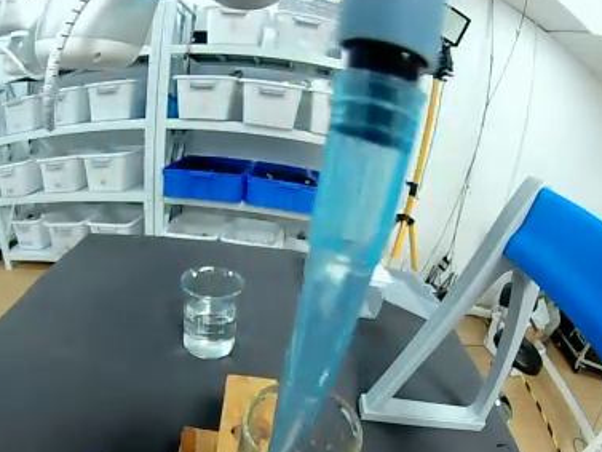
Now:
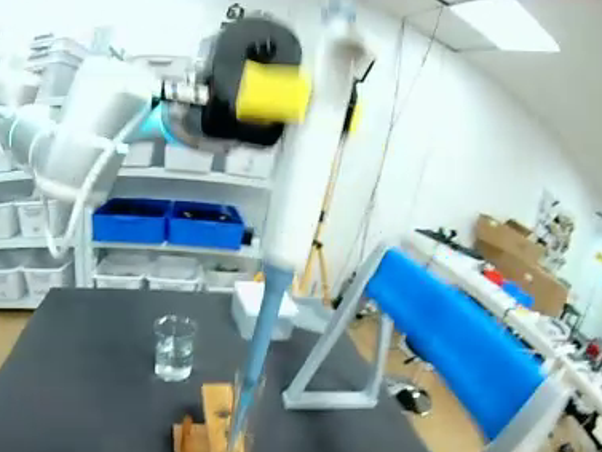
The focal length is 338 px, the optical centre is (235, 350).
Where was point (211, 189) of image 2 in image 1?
[295, 149]
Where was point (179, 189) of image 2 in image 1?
[260, 147]
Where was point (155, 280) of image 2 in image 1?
[229, 241]
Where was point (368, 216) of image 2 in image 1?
[462, 197]
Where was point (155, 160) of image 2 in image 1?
[233, 113]
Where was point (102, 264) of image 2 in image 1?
[175, 222]
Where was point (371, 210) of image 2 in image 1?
[465, 190]
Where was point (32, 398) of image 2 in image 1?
[19, 363]
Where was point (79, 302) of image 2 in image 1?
[111, 251]
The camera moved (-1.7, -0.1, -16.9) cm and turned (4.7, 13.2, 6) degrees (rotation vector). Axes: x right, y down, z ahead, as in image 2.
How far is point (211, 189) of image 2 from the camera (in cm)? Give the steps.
Same point in image 1: (295, 149)
Lens distortion: too large to triangulate
Estimated depth ≈ 216.1 cm
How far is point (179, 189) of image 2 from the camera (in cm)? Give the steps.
Same point in image 1: (260, 147)
Lens distortion: too large to triangulate
Estimated depth ≈ 213.1 cm
